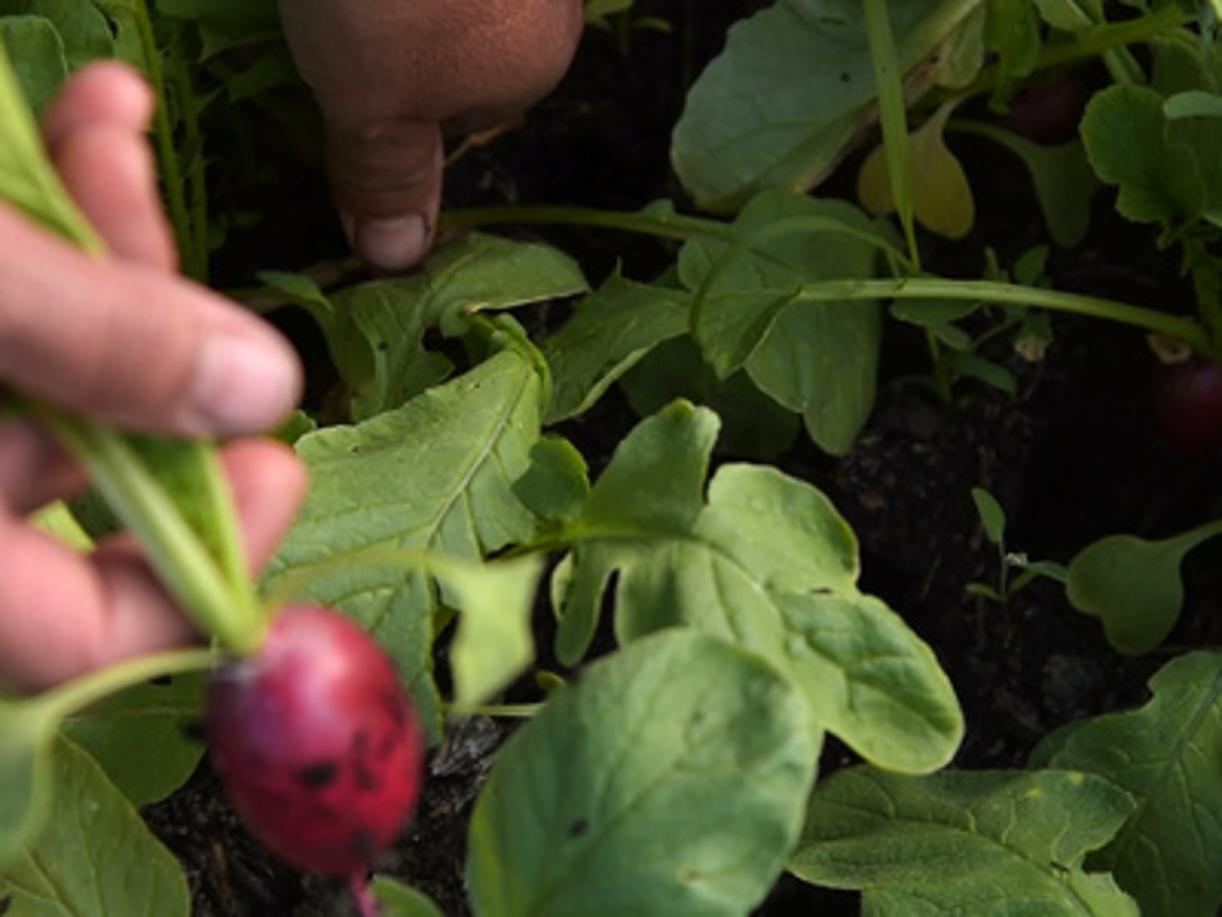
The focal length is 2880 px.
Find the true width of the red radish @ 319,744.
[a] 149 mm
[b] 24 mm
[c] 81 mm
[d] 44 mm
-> [b]
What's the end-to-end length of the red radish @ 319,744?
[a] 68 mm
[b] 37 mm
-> [b]
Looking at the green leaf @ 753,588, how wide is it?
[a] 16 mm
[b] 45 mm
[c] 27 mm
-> [b]
